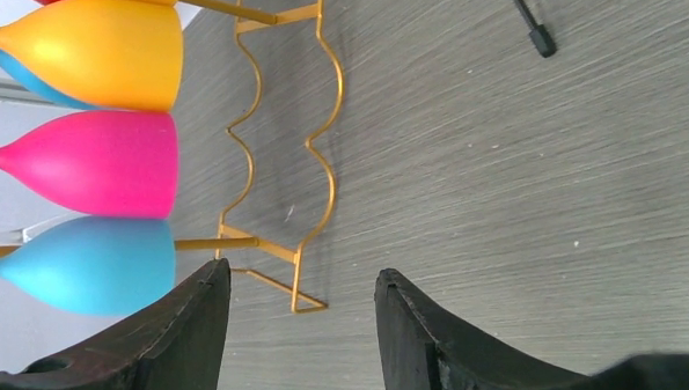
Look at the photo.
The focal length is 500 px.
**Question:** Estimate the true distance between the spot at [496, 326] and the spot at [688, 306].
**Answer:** roughly 4.9 inches

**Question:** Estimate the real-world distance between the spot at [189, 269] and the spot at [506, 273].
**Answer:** roughly 20.1 inches

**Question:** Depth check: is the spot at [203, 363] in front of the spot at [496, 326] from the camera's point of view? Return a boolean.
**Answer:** true

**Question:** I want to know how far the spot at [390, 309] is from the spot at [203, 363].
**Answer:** roughly 1.7 inches

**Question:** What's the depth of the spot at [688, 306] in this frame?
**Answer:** roughly 11.7 inches

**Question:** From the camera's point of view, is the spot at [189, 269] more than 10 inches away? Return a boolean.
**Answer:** true

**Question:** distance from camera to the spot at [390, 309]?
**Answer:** roughly 4.5 inches

